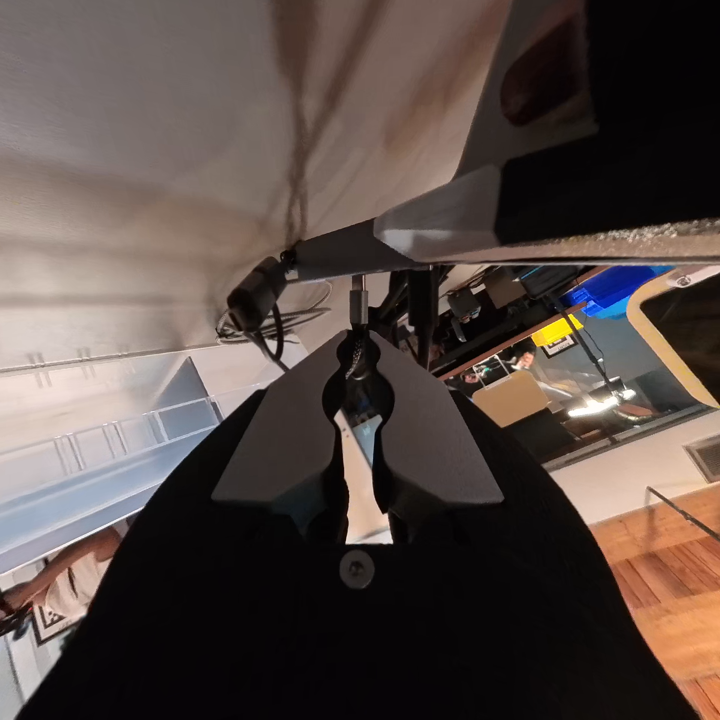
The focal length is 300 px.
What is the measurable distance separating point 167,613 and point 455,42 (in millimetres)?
214

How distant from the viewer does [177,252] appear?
16.9 cm

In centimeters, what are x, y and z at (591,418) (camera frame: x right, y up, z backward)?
(269.8, -68.3, -351.3)

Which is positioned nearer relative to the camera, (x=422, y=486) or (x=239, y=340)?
(x=422, y=486)

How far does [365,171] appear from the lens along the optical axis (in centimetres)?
18.1

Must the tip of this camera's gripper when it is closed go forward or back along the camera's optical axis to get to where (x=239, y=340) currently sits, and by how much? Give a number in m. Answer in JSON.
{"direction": "forward", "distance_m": 0.153}

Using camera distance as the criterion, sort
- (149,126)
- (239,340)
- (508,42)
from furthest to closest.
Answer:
1. (239,340)
2. (149,126)
3. (508,42)

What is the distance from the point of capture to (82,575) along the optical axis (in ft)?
4.864

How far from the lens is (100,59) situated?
8.9 cm

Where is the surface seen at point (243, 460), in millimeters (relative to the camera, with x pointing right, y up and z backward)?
(-28, -24, -73)

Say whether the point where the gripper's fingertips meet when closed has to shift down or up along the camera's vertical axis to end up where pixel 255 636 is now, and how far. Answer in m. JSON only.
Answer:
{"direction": "down", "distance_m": 0.053}

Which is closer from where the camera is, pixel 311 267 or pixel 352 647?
pixel 352 647

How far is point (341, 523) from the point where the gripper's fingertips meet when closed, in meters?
0.114

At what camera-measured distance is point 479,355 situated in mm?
1673

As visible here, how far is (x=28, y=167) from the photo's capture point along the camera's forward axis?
0.103m

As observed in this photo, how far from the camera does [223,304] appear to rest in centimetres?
23.8

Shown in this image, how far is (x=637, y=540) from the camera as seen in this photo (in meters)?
3.166

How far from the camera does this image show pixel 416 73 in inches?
5.52

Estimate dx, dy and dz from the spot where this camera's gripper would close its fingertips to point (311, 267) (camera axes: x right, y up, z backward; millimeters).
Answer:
(-25, 34, -2)

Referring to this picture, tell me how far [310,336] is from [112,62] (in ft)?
1.095

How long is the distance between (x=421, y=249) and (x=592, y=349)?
4.158m

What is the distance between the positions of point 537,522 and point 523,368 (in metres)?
1.876

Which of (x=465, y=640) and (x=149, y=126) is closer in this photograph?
(x=465, y=640)

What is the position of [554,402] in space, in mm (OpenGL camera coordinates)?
(2310, -500, -3582)

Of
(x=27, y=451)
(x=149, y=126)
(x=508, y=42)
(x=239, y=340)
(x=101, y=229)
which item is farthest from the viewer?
(x=239, y=340)

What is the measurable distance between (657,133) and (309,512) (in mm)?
87

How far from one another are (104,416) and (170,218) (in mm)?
183
